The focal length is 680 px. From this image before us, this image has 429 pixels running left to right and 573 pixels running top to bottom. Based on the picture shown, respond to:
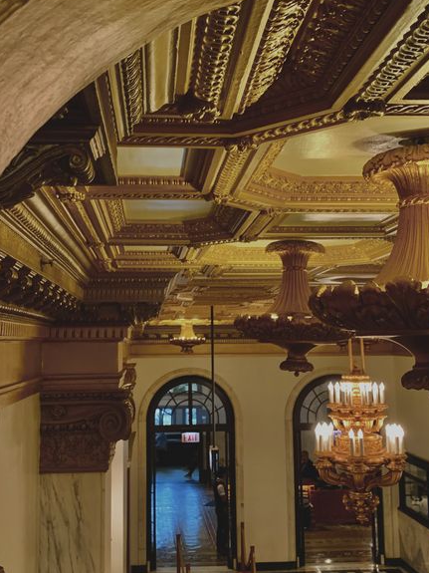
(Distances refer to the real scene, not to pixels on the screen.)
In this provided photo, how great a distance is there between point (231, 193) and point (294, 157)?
0.35 meters

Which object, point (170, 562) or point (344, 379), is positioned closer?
point (344, 379)

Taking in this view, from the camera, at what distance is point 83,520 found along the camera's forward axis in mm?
4277

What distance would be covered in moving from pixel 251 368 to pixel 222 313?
2.53 metres

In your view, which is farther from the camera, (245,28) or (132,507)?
(132,507)

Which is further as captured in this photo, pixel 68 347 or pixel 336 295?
pixel 68 347

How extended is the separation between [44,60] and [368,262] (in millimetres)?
5514

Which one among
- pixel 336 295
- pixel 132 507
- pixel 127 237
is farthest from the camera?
pixel 132 507

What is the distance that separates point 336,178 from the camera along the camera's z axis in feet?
11.8

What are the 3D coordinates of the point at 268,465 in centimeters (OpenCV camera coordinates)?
(105, 350, 1364)

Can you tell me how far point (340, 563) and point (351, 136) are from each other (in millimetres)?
12425

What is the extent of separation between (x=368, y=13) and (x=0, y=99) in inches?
43.2

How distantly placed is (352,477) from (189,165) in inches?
137

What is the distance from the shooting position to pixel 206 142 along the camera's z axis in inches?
92.6

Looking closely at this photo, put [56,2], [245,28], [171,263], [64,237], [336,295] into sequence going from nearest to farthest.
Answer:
[56,2] < [245,28] < [336,295] < [64,237] < [171,263]

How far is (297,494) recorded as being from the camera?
1366cm

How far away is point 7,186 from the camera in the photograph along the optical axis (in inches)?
48.6

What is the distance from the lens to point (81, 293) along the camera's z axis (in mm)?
4581

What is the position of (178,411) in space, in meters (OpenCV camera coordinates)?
(-1.20, 4.12, 22.99)

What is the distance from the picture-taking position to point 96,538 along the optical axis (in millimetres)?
4237

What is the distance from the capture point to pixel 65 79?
85 centimetres

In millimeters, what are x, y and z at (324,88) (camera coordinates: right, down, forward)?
(325, -584, 1989)

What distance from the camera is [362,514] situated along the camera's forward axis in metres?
5.67
